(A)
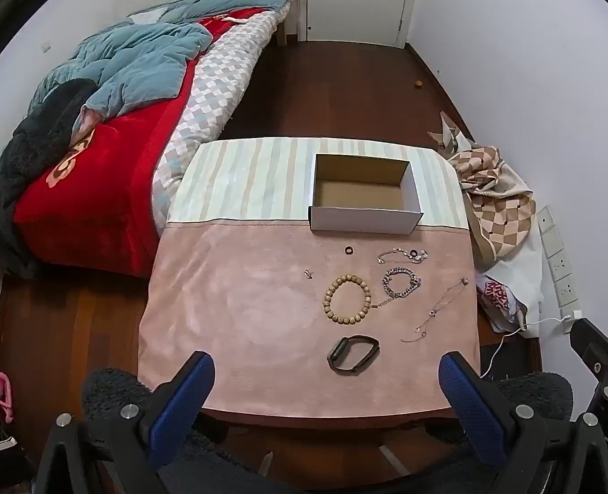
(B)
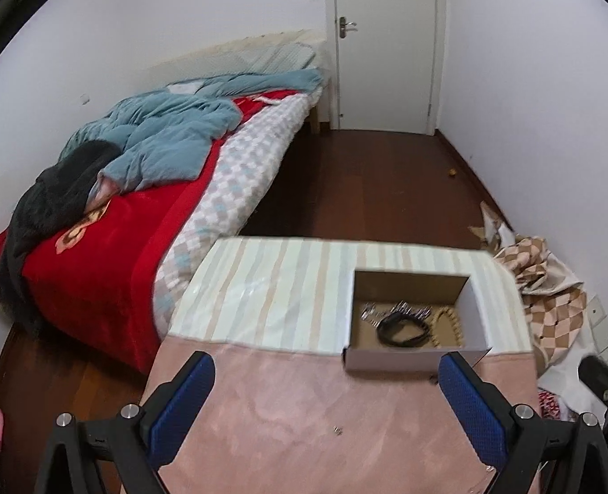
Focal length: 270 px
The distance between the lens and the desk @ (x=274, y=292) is 0.436 m.
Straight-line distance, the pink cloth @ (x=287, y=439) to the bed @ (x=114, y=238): 0.524 m.
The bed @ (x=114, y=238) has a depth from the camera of 0.498 m.
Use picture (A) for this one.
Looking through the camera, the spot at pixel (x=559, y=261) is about 0.607 m away.
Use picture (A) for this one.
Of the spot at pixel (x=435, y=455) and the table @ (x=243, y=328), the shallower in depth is the table @ (x=243, y=328).
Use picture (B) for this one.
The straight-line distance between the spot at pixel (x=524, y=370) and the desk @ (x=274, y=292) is 0.420 m.
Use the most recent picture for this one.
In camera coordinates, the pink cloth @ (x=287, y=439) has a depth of 0.266 m.
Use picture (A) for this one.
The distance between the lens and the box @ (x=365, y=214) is 0.418 m.
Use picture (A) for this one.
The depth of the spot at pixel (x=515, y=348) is 0.709 m.
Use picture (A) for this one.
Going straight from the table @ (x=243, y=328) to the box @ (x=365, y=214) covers 0.258 m.
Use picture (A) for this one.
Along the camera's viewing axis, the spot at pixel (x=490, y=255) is 0.712 m out.
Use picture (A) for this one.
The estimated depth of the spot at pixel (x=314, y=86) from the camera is 1.484 m.
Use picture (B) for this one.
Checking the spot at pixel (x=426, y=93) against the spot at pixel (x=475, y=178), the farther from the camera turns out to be the spot at pixel (x=426, y=93).
